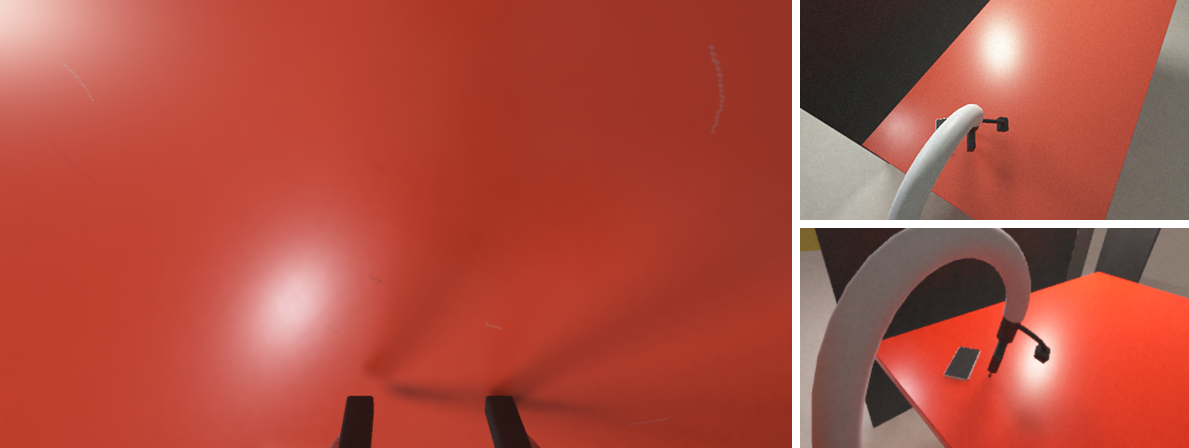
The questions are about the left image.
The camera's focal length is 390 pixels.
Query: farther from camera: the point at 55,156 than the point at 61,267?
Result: no
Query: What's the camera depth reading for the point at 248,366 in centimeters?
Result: 15 cm
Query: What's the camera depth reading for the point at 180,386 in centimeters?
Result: 16 cm
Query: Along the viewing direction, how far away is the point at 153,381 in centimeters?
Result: 16 cm
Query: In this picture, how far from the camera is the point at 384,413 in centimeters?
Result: 15 cm
